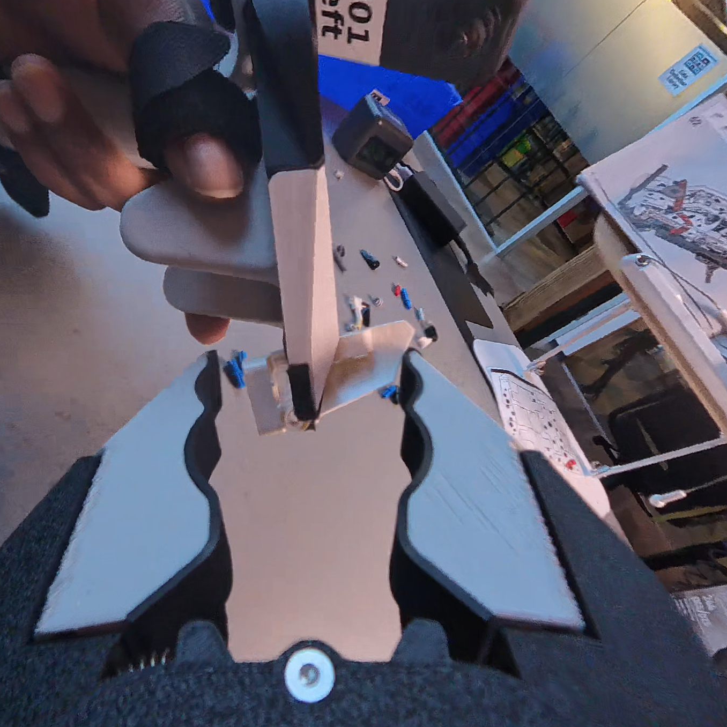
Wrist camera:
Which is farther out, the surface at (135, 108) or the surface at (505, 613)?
The surface at (135, 108)
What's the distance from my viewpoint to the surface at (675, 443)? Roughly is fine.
210 cm
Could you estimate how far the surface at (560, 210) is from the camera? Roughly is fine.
397 cm
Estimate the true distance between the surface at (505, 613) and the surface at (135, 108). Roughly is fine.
14 cm
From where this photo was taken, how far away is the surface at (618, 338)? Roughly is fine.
378 cm
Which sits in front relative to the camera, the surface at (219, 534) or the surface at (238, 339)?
The surface at (219, 534)
